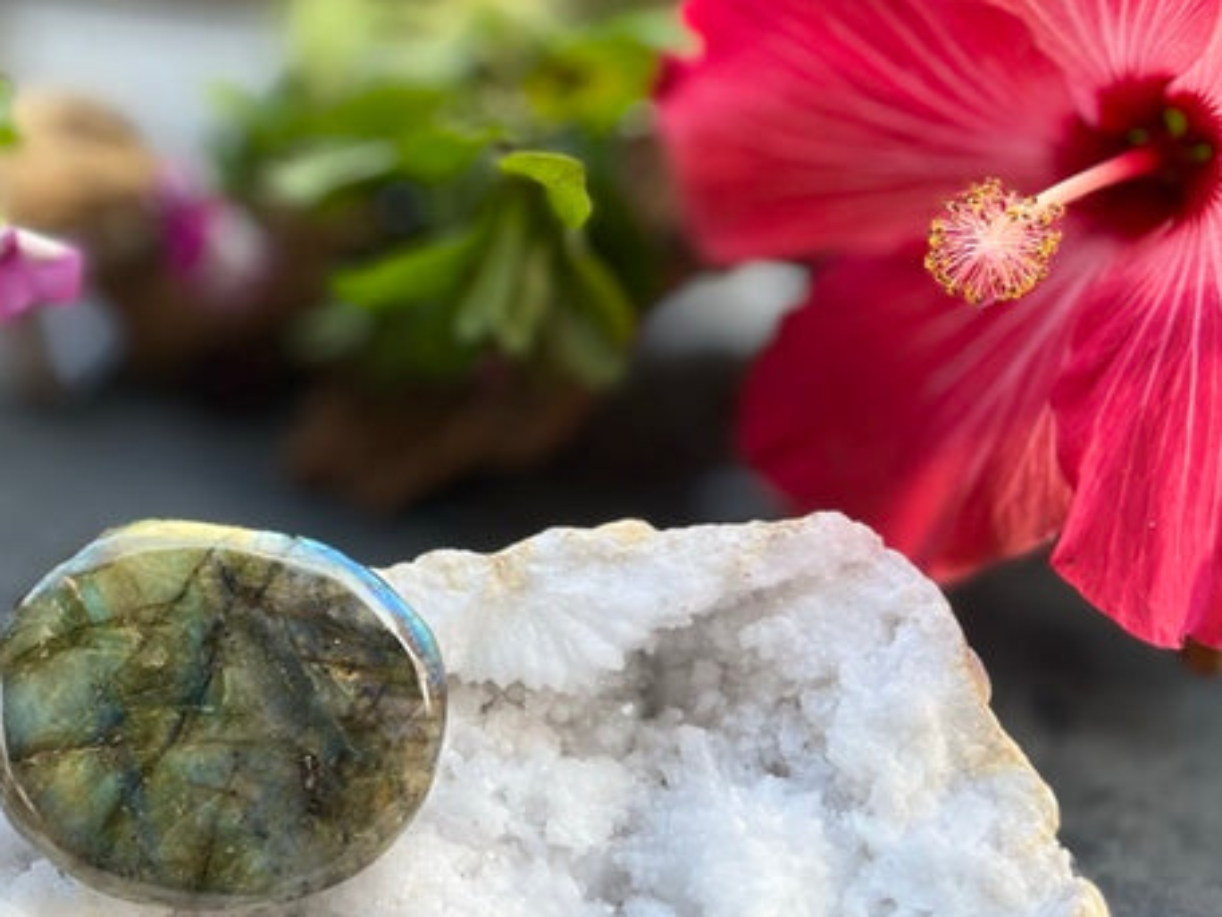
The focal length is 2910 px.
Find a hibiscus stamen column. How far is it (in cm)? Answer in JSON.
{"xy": [1030, 229], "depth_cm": 37.4}
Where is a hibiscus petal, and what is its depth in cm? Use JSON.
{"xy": [842, 87], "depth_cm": 40.4}
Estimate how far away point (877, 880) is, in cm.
35.1
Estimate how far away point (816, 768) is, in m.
0.364
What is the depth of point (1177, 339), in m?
0.373
